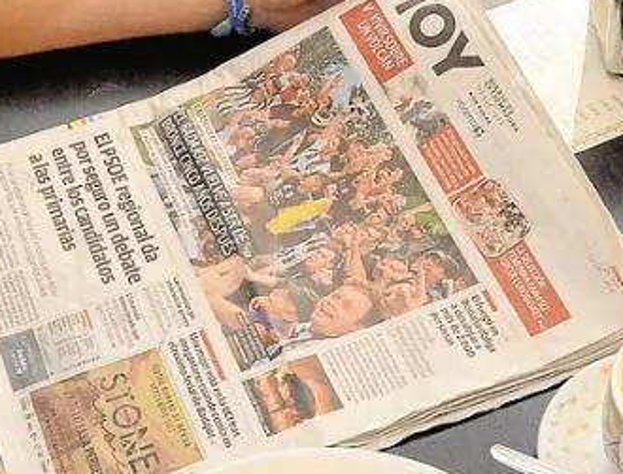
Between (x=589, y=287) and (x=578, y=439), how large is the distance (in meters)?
0.11

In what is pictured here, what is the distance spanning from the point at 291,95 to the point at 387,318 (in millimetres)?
200

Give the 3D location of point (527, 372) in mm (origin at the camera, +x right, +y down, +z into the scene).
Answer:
(128, 80, 753)

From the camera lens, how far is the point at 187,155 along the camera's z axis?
88cm

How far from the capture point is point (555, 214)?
81cm

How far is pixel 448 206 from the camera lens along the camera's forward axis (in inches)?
32.6

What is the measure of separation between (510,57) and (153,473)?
1.21 ft

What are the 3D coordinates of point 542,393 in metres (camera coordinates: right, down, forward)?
(0.14, 0.09, 0.75)

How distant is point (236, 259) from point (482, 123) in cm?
19

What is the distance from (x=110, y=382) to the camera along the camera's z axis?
76 cm

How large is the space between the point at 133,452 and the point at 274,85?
0.30 m

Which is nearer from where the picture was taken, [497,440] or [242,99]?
[497,440]

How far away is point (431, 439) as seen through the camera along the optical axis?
735 mm

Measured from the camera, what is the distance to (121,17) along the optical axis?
0.96m

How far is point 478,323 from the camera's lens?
0.78 metres

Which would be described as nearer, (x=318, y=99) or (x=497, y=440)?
(x=497, y=440)

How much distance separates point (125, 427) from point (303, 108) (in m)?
0.27

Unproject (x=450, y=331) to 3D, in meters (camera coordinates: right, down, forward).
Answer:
(0.08, 0.06, 0.78)

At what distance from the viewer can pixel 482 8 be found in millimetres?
898

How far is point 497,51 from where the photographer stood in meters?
0.87
